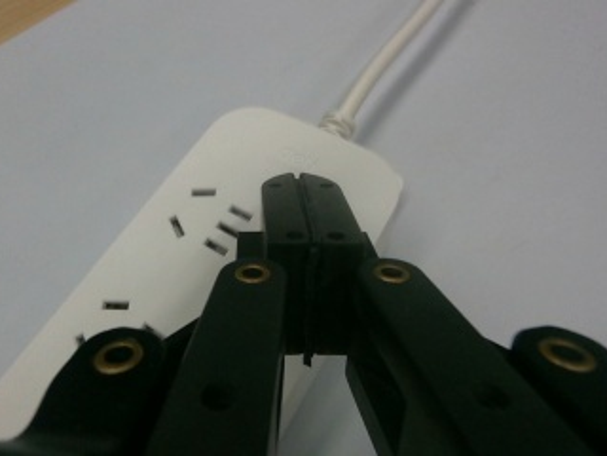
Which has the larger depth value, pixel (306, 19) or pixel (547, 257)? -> pixel (306, 19)
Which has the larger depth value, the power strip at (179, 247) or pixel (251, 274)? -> the power strip at (179, 247)
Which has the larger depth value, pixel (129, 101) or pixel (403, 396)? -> pixel (129, 101)
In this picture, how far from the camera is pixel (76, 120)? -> approximately 181 mm
